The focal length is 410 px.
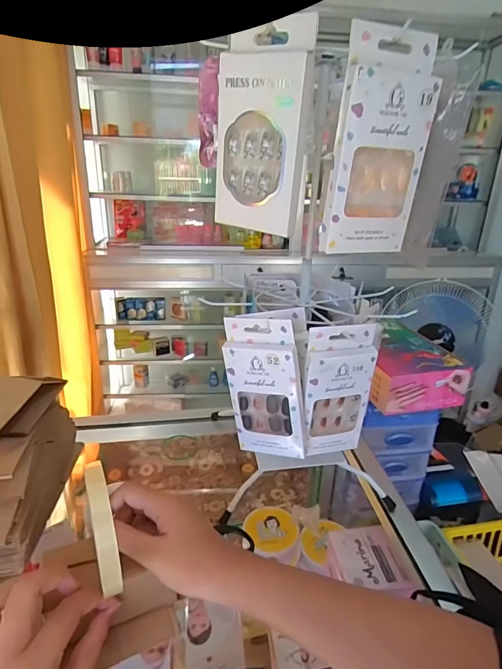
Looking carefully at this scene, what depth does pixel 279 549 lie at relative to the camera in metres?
0.575

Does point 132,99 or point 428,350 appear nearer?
point 428,350

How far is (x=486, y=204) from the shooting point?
199.6 centimetres

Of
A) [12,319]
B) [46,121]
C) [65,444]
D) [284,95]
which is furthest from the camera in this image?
[46,121]

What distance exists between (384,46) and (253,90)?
0.292ft

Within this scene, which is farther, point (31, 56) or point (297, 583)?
point (31, 56)

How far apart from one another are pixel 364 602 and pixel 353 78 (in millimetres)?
361

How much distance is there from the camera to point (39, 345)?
1.205m

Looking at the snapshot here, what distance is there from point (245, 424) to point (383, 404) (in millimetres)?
274

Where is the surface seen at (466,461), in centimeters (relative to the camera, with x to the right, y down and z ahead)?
(42.4, 25.0, 79.9)

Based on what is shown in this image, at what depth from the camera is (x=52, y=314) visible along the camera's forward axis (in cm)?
140.2

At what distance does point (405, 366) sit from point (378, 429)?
0.113 meters

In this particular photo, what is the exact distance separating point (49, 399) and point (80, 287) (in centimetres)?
118.3

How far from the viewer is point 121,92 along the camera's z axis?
178.0cm

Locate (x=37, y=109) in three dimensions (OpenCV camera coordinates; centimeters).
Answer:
(-63.6, -67.0, 121.1)

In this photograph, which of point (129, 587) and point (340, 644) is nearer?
point (340, 644)

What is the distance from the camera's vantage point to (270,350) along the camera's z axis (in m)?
0.360

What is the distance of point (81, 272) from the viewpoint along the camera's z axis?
1.558m

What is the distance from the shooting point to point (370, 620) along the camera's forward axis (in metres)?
0.292

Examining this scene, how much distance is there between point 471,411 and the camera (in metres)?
2.094

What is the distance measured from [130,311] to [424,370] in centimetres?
149.8

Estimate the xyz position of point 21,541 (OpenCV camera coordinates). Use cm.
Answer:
(-21.1, 19.0, 37.2)

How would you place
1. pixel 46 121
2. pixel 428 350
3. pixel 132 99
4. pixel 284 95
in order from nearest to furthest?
pixel 284 95 < pixel 428 350 < pixel 46 121 < pixel 132 99
